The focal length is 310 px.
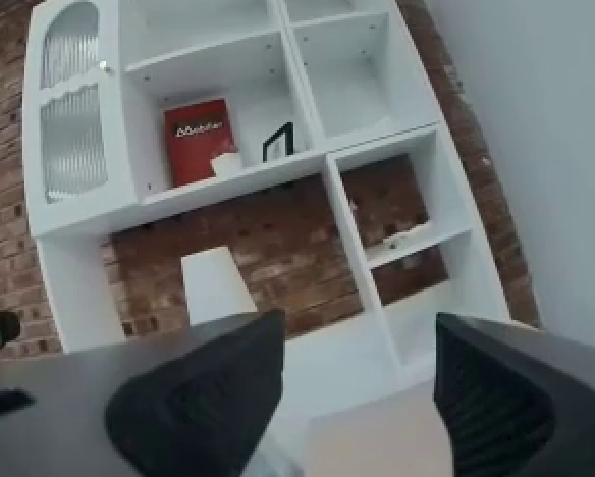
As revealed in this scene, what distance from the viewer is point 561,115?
1.843ft

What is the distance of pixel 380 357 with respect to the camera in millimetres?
772

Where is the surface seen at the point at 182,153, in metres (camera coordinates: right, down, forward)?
(-0.313, -0.214, 0.797)

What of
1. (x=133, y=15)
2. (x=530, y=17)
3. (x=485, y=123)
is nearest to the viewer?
(x=530, y=17)

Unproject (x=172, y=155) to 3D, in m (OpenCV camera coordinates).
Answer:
(-0.340, -0.207, 0.794)

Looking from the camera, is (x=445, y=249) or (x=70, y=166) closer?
(x=70, y=166)

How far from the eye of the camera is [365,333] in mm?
872

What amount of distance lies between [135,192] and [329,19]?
1.957 feet

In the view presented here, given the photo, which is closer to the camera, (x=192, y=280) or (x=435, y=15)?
(x=192, y=280)

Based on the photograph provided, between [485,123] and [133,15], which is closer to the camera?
[133,15]

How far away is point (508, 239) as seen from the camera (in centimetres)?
92.8

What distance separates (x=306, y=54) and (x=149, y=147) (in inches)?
19.14

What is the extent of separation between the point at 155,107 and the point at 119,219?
33.5 centimetres

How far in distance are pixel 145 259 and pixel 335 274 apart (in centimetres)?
58.7

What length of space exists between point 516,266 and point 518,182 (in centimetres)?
30.6

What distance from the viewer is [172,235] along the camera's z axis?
3.144 ft

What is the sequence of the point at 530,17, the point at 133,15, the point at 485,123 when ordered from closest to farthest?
the point at 530,17 → the point at 133,15 → the point at 485,123

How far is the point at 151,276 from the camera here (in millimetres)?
966

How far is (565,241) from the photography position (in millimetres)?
707

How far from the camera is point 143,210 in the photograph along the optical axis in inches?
28.25

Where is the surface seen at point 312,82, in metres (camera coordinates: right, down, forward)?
(0.036, -0.475, 0.866)

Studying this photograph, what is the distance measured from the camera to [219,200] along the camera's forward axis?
86.8 cm

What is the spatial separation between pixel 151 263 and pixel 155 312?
0.151m
